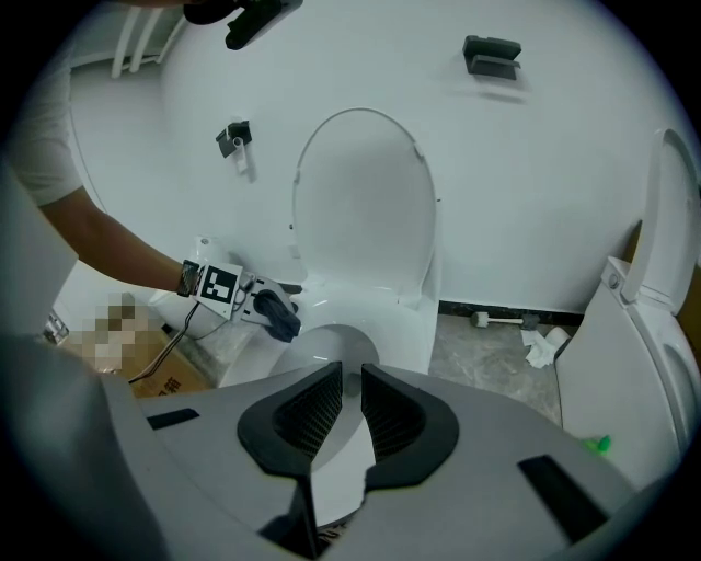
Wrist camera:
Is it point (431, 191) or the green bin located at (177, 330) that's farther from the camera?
I can't see the green bin here.
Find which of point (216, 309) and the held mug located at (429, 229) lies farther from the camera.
I can't see the held mug here.
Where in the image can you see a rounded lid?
(362, 207)
